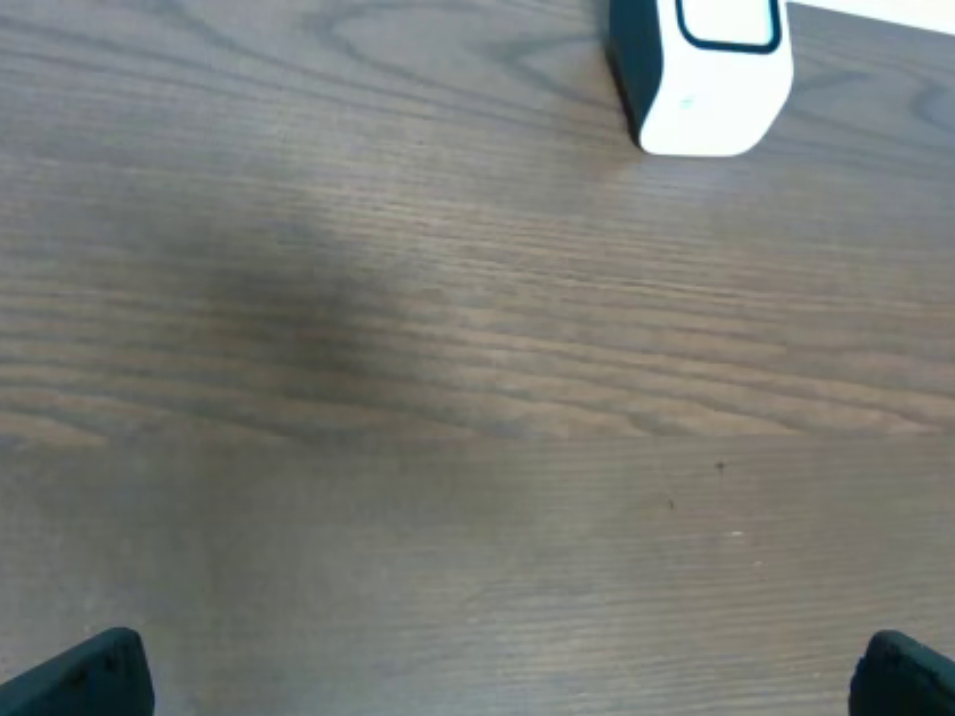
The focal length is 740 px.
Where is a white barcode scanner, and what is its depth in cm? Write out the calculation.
Position in the image: (701, 48)
Edge pixels: (619, 78), (792, 78)
Size in the image = 792 − 619 = 173 px
Actual size ≈ 10.0 cm
Distance from the camera = focal length × actual size / size in the image = 740 × 10.0 / 173 = 42.8 cm
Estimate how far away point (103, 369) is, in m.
0.31
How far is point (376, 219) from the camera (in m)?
0.38
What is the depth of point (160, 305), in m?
0.33
